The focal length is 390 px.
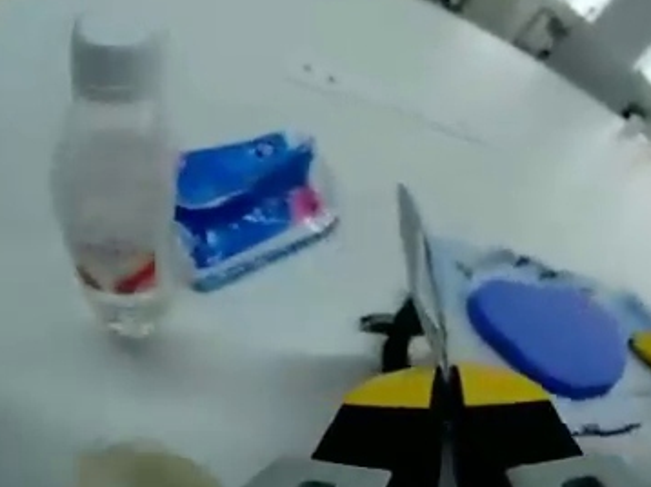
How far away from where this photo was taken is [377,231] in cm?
33.0

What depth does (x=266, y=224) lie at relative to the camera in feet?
0.932

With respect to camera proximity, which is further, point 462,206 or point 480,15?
point 480,15

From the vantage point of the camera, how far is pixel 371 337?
10.64 inches

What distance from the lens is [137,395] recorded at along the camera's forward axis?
0.194m

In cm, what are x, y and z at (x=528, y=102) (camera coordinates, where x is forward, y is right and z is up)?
(69.1, 41.7, 29.7)

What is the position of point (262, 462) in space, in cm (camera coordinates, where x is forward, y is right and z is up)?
(19.7, -4.4, -12.5)

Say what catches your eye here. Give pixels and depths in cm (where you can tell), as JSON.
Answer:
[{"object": "table", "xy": [270, 26], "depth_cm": 46.3}, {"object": "tissue pack", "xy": [246, 211], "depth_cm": 27.3}, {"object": "water bottle", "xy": [115, 191]}]

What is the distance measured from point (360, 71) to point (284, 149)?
0.233 meters

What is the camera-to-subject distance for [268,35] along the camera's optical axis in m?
0.447

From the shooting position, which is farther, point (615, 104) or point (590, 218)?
point (615, 104)

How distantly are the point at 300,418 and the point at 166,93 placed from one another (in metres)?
0.296

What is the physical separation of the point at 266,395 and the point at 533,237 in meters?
0.358

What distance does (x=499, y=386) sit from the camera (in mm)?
86

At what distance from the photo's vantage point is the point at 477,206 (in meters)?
0.405

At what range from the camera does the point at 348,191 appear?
0.345 m

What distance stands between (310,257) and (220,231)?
0.231ft

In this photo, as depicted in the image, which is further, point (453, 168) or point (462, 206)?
point (453, 168)
